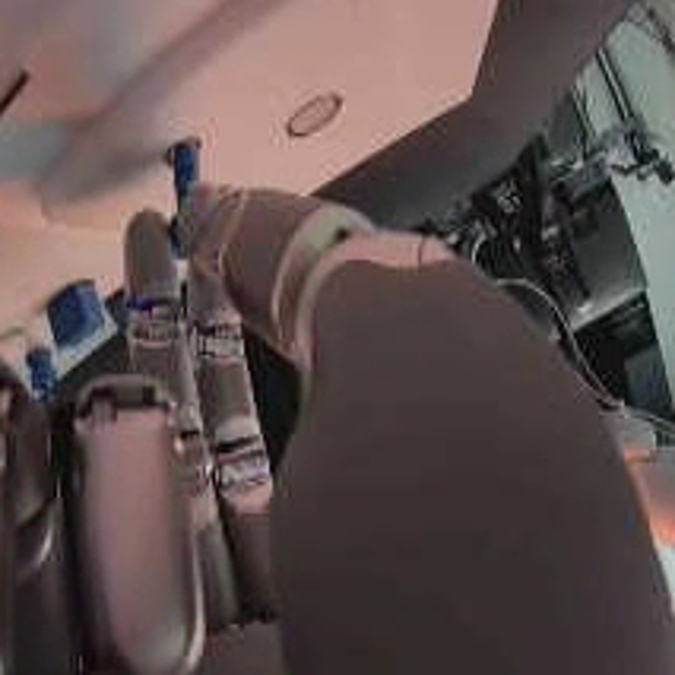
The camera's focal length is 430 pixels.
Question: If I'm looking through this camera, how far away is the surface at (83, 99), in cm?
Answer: 8.6 centimetres

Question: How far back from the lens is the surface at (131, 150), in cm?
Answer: 10.8 centimetres

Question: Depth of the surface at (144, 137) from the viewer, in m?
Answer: 0.107 metres

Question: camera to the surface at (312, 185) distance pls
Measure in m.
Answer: 0.236 metres

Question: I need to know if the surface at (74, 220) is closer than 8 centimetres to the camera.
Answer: Nope

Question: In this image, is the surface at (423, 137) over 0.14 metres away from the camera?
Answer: Yep

